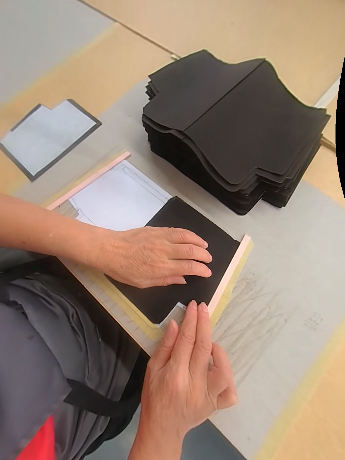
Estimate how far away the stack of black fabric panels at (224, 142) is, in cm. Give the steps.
Edge pixels: (151, 73), (299, 182)
Real span ≈ 29.8 cm
Span in pixels = √((299 − 151)² + (182 − 73)²) = 184 px
Focal length ≈ 180 px
Depth = focal length × real span / span in pixels = 180 × 29.8 / 184 = 29.2 cm
